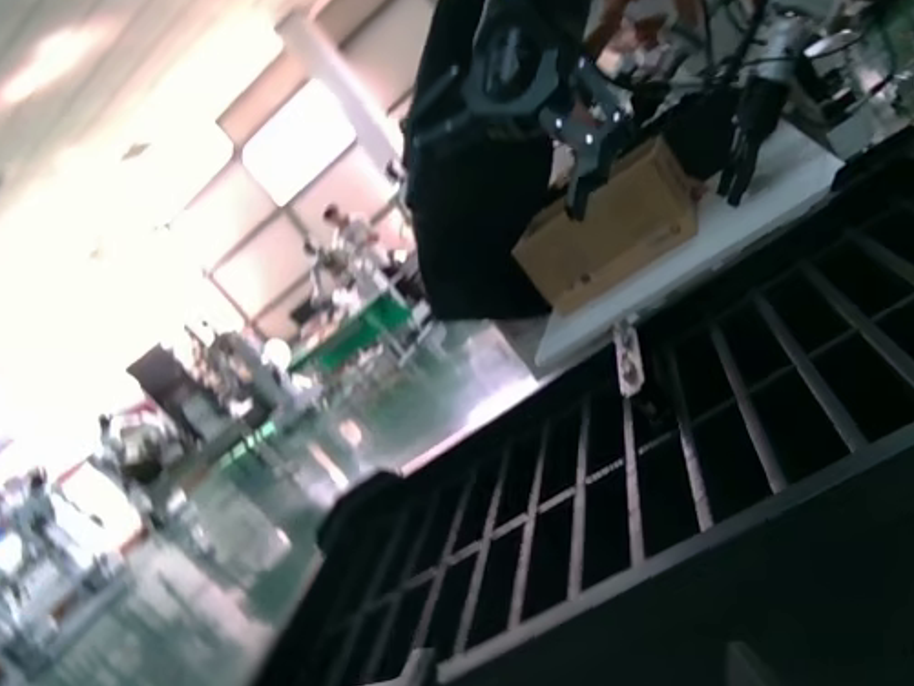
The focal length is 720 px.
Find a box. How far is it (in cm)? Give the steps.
Position in the image: (641, 214)
Opposite edges: (533, 281), (687, 177)
Size in the image = √((687 - 533)² + (281 - 177)²) = 186 px
Physical size ≈ 34.0 cm
Distance = focal length × physical size / size in the image = 720 × 34.0 / 186 = 131.6 cm
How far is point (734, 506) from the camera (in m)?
0.36
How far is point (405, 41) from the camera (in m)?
7.00
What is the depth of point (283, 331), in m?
7.64
